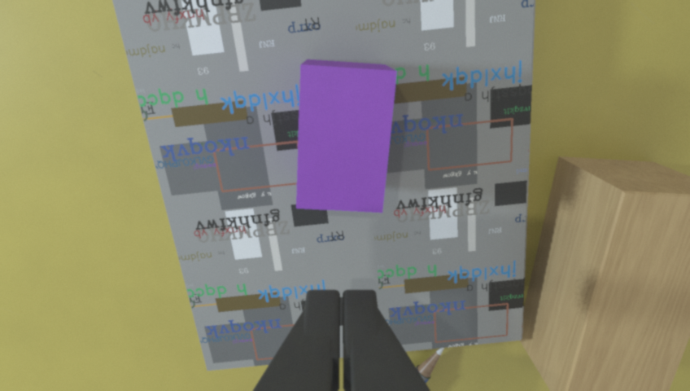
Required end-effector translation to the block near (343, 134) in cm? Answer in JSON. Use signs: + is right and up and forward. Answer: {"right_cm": 0, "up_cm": 5, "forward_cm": 3}
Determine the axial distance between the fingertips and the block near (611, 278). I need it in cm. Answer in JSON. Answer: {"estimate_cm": 3}
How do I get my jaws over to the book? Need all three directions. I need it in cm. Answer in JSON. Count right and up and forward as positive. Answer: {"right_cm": -4, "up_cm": 3, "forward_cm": 6}
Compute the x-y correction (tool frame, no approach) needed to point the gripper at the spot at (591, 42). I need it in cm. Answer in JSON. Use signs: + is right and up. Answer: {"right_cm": 11, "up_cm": 7}
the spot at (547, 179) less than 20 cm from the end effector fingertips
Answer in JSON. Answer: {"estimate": true}
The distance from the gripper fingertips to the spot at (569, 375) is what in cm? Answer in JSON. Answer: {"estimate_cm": 11}
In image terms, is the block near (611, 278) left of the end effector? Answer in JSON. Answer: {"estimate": false}
